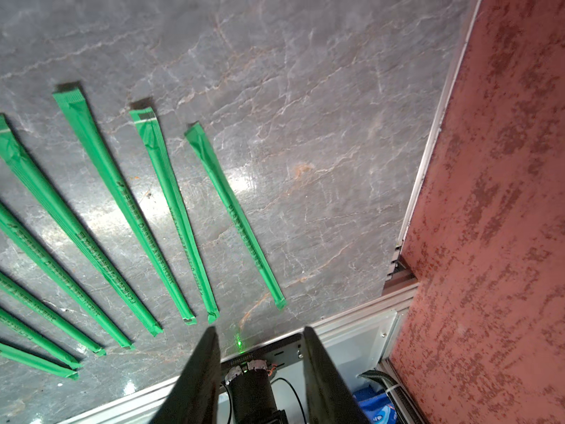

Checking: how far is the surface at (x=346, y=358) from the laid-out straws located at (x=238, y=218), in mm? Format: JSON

{"value_mm": 438}

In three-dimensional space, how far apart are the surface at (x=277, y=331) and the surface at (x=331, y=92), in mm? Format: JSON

{"value_mm": 315}

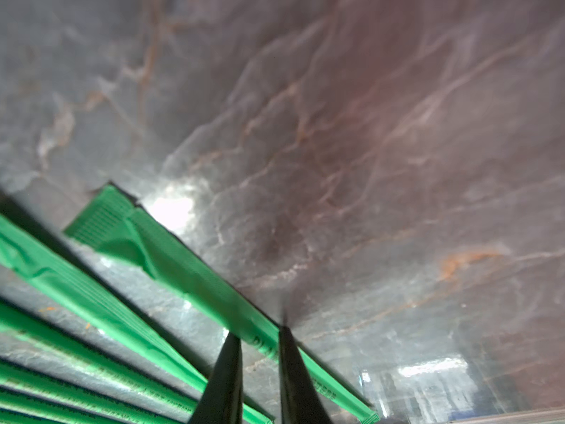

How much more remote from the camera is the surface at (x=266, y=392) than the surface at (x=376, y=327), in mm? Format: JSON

{"value_mm": 44}

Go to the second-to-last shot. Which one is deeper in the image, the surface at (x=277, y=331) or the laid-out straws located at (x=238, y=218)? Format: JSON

{"value": "surface at (x=277, y=331)"}

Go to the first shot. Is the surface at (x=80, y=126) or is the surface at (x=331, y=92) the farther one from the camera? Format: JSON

{"value": "surface at (x=331, y=92)"}

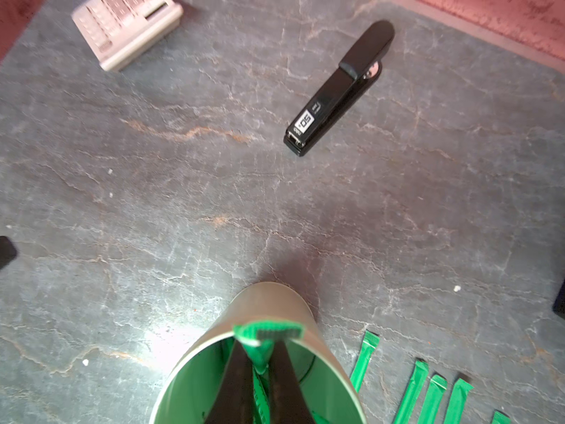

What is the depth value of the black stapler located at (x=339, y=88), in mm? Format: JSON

{"value_mm": 257}

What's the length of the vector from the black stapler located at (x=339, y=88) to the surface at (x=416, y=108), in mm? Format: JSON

{"value_mm": 114}

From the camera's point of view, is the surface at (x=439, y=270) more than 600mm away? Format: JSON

{"value": false}

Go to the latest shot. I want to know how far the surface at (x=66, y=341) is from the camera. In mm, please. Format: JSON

{"value_mm": 258}

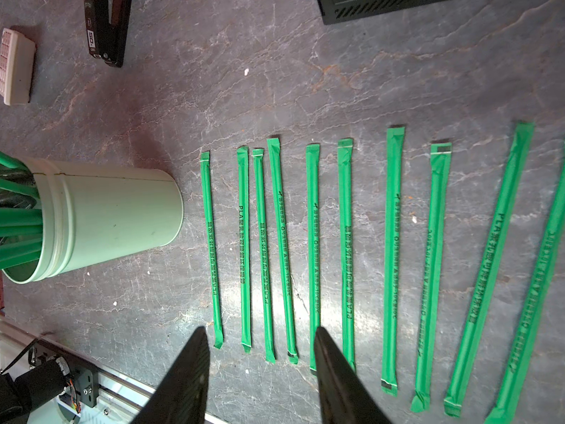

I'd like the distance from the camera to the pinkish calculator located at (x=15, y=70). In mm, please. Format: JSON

{"value_mm": 379}

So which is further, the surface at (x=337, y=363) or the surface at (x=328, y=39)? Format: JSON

{"value": "surface at (x=328, y=39)"}

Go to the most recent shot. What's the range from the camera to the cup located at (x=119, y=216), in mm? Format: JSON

{"value_mm": 234}

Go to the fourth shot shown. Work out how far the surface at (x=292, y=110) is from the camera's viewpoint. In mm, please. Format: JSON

{"value_mm": 262}

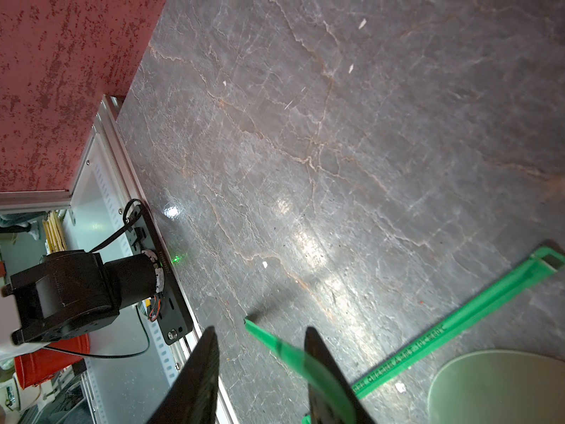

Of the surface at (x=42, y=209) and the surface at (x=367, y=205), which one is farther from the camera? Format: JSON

{"value": "surface at (x=42, y=209)"}

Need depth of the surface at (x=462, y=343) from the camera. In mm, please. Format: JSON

{"value_mm": 172}

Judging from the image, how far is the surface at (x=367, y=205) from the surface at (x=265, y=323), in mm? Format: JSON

{"value_mm": 159}

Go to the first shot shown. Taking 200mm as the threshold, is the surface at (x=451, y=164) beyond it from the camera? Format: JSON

{"value": true}

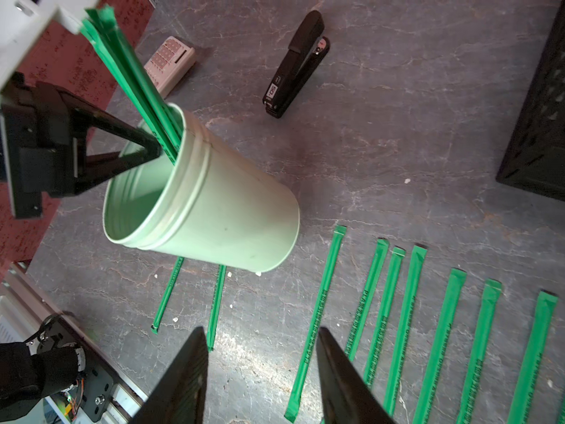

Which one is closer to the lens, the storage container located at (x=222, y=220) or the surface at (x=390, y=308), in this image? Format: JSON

{"value": "storage container located at (x=222, y=220)"}

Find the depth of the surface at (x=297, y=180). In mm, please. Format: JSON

{"value_mm": 377}

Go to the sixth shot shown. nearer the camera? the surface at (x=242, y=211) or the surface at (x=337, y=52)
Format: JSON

{"value": "surface at (x=242, y=211)"}

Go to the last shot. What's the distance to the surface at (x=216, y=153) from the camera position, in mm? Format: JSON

{"value_mm": 165}

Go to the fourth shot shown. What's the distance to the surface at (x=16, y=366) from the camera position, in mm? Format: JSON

{"value_mm": 516}

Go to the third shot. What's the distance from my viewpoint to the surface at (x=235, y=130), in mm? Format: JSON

{"value_mm": 297}

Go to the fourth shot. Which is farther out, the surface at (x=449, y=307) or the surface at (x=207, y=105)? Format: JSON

{"value": "surface at (x=207, y=105)"}

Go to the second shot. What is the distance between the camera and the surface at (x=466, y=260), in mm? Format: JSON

{"value_mm": 80}

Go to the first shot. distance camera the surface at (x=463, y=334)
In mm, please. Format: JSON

{"value_mm": 381}

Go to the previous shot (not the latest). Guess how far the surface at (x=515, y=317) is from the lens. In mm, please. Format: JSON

{"value_mm": 157}

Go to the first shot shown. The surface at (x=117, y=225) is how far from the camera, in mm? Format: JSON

{"value_mm": 184}

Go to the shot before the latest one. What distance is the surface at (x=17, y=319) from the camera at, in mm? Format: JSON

{"value_mm": 214}

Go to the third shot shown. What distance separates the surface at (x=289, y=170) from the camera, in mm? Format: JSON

{"value_mm": 291}

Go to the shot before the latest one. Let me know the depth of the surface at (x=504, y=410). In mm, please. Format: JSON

{"value_mm": 164}

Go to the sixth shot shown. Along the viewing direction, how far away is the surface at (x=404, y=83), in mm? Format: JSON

{"value_mm": 368}

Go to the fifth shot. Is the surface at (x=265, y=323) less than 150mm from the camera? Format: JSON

{"value": false}

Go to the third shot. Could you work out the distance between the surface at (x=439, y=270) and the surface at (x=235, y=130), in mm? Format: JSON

{"value_mm": 281}

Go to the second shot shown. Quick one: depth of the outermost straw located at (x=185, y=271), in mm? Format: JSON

{"value_mm": 67}

